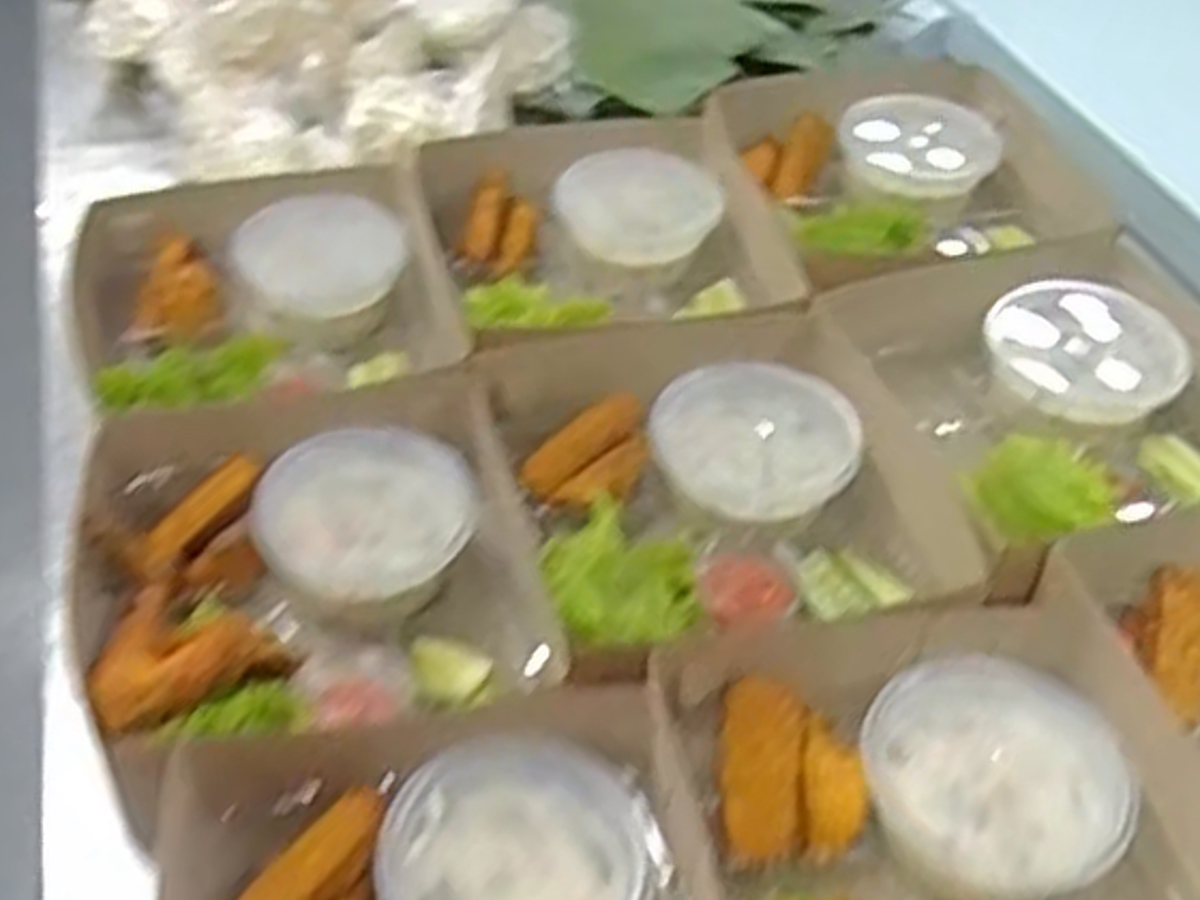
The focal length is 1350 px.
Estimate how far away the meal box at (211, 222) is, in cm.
80.0
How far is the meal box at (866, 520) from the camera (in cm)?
68.7
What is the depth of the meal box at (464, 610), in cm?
65.8
